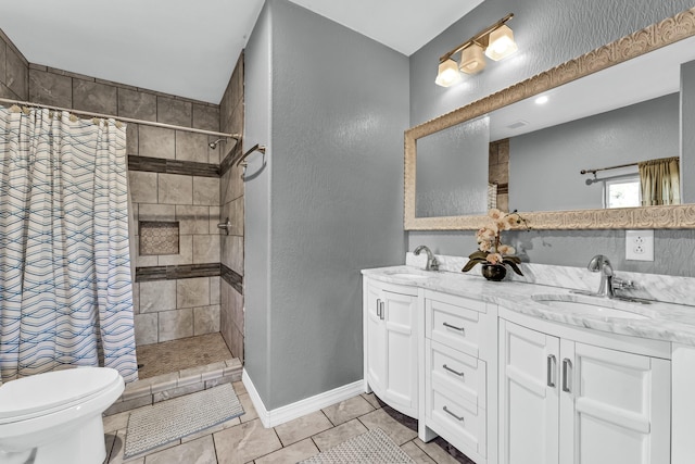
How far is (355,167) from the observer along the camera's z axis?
198cm

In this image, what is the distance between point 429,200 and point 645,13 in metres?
1.29

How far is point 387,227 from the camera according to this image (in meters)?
2.15

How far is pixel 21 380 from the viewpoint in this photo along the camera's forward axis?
145cm

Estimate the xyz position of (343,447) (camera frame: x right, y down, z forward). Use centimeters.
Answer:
(-2, 113, 150)

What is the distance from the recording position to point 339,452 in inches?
57.4

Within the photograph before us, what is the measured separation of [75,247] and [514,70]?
287cm

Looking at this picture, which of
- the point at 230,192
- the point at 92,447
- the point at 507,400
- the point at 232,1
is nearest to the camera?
the point at 507,400

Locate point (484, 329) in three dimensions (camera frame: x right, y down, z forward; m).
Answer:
(0.58, 0.41, 1.21)

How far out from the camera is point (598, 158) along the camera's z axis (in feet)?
4.20

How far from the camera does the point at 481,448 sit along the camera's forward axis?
1230mm

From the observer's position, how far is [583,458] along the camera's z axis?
91 centimetres

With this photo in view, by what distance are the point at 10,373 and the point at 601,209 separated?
3257mm

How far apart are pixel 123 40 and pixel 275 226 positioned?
1.86 metres

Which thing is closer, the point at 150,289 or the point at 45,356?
the point at 45,356

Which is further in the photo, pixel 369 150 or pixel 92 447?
pixel 369 150

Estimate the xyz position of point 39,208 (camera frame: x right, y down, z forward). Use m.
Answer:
(-1.88, -0.15, 1.74)

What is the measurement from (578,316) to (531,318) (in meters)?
0.16

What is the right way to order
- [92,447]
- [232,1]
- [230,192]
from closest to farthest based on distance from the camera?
1. [92,447]
2. [232,1]
3. [230,192]

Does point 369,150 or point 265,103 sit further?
point 369,150

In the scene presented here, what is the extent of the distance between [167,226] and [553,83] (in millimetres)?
3279

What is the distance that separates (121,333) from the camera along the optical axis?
192cm

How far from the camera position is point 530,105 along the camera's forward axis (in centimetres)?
153
